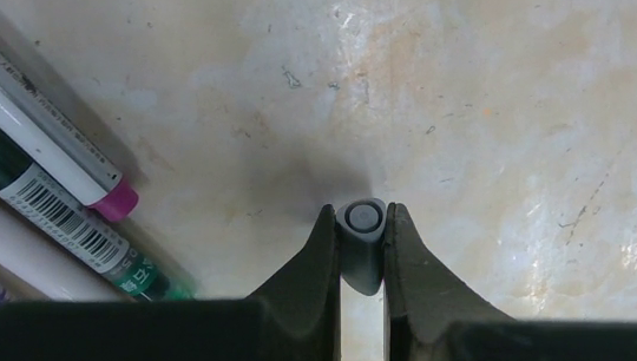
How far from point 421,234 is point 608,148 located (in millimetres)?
81

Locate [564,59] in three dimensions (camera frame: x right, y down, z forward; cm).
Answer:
(8.1, -4.0, 15.8)

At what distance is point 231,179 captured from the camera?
0.457 feet

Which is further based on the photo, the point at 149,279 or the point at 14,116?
the point at 149,279

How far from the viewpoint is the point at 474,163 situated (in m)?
0.164

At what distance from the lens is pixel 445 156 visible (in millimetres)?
159

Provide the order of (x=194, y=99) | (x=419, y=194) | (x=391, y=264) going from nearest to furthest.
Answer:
(x=391, y=264), (x=194, y=99), (x=419, y=194)

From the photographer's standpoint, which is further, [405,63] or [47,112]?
[405,63]

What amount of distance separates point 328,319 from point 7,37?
3.49 inches

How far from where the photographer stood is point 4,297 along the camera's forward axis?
0.129m

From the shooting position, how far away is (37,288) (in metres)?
0.128

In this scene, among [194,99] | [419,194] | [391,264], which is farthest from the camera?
[419,194]

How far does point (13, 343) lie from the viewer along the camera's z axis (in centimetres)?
3.5

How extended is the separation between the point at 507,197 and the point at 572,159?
3.0 cm

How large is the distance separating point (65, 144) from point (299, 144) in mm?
56

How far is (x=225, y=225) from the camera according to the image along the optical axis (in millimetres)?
145

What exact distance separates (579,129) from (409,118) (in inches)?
2.78

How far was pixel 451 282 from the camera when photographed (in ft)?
0.291

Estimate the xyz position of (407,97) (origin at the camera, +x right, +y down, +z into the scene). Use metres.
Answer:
(0.026, -0.024, 0.146)

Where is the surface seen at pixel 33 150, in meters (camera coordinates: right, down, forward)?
(-0.059, -0.006, 0.111)

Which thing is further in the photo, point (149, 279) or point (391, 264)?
point (149, 279)

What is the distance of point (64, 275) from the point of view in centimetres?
12.6
